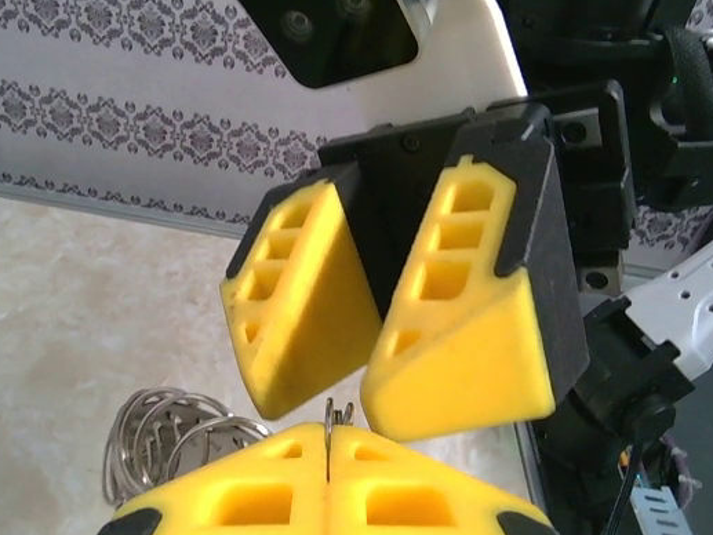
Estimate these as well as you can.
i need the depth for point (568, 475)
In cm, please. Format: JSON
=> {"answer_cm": 46.3}
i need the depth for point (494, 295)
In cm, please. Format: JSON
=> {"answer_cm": 10.1}
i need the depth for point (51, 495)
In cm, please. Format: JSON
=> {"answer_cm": 37.4}
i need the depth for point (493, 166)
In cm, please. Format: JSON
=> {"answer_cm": 12.5}
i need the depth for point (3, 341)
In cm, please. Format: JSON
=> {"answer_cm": 46.5}
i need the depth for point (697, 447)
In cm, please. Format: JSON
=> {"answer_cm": 53.0}
